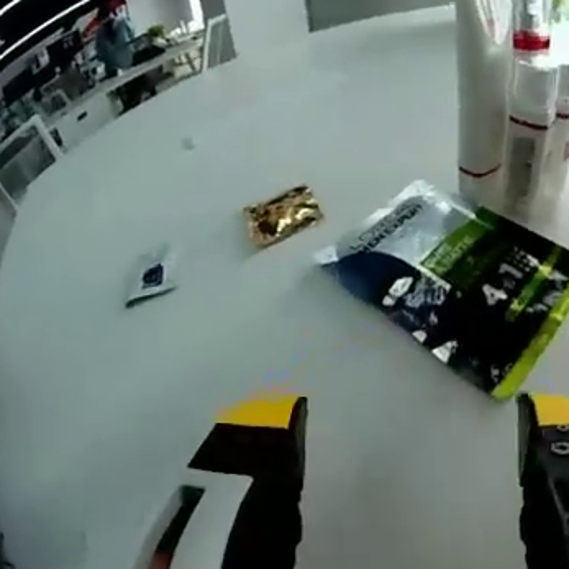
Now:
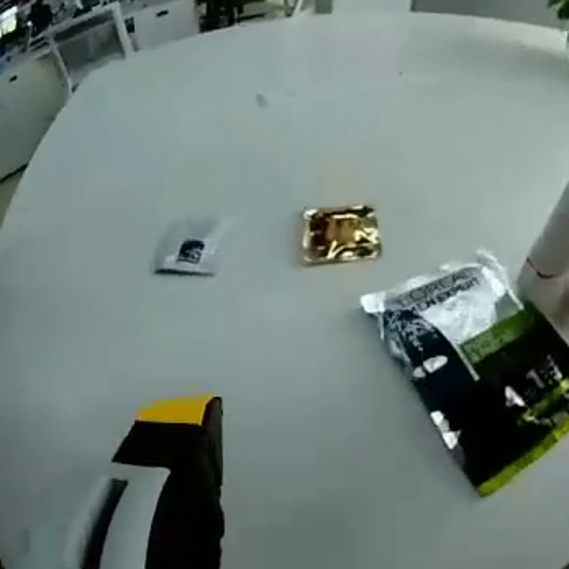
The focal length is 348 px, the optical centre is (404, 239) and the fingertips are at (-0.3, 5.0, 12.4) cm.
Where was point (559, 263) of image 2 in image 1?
[489, 156]
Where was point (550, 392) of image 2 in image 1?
[531, 279]
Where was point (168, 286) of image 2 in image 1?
[139, 314]
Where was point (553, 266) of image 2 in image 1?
[484, 161]
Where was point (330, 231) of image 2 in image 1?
[272, 216]
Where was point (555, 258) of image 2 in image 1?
[482, 152]
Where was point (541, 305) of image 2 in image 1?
[490, 204]
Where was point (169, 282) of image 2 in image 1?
[140, 310]
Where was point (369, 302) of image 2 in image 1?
[322, 256]
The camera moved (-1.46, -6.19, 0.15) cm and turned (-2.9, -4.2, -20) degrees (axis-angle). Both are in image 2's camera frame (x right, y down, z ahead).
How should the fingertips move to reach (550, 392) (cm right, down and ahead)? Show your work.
Match in image 1: (531, 279)
Lens distortion: too large to triangulate
Depth by eye: about 20.9 cm
Right of the camera: about 10.1 cm
Down from the camera: about 10.6 cm
Offset = (right, down, depth) - fingertips = (10.1, 10.6, 20.9) - (-0.3, 5.0, 12.4) = (10.4, 5.6, 8.5) cm
Is that point where the fingertips would close? no
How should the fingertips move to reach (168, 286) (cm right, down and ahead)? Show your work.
Match in image 1: (139, 314)
Lens distortion: too large to triangulate
Depth by eye: about 22.9 cm
Right of the camera: about -18.8 cm
Down from the camera: about 3.7 cm
Offset = (right, down, depth) - fingertips = (-18.8, 3.7, 22.9) - (-0.3, 5.0, 12.4) = (-18.5, -1.3, 10.5) cm
Is that point where the fingertips would close? no
